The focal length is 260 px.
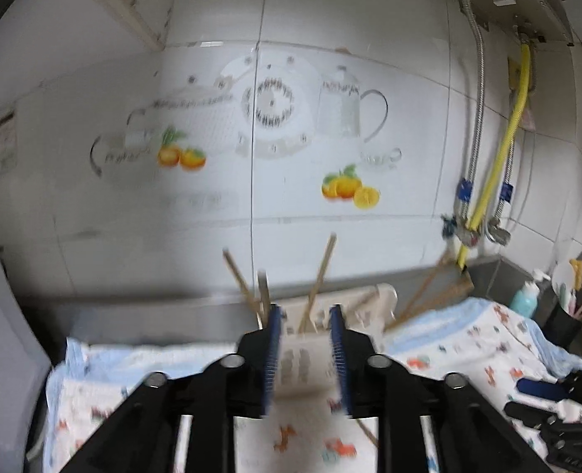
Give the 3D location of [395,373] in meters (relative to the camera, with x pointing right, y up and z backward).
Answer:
(0.032, -0.042, -0.066)

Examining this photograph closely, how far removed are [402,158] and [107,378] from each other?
0.61 meters

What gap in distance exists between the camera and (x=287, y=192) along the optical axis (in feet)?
1.15

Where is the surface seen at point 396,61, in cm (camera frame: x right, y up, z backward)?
(15.5, 27.1, -30.0)

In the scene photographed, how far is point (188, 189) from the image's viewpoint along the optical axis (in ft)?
1.03

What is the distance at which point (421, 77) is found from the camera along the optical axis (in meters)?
0.32

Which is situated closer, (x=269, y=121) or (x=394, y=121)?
(x=269, y=121)

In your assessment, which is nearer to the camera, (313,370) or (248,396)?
(248,396)

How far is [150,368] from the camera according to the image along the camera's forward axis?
1.088ft

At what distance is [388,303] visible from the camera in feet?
1.14

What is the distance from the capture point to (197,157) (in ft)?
0.99

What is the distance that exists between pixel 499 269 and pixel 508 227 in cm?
11.7

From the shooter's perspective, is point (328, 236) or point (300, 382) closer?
point (300, 382)

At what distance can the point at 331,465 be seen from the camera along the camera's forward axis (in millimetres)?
218

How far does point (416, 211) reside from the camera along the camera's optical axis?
0.41 metres

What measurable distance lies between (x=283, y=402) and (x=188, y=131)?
0.39 m

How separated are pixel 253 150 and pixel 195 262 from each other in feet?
0.58
